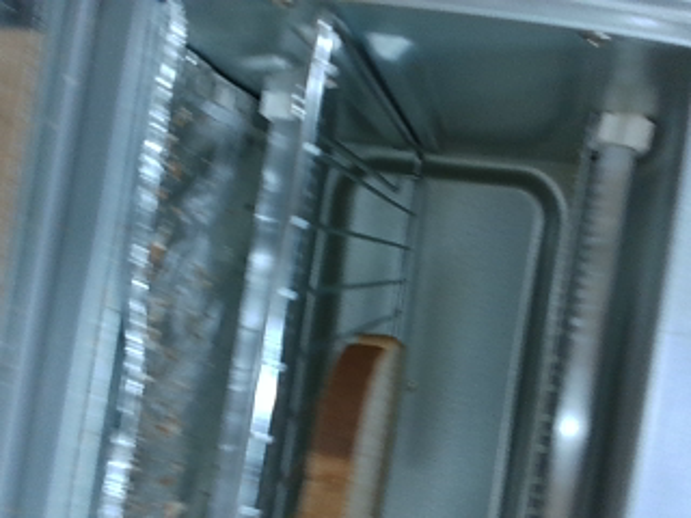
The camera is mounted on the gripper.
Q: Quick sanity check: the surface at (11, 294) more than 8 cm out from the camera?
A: yes
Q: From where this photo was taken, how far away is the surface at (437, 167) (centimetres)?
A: 37.9 cm
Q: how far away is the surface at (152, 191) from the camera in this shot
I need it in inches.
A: 6.9 in
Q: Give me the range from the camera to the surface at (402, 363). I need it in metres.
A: 0.282 m
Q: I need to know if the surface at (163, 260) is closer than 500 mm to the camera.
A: yes
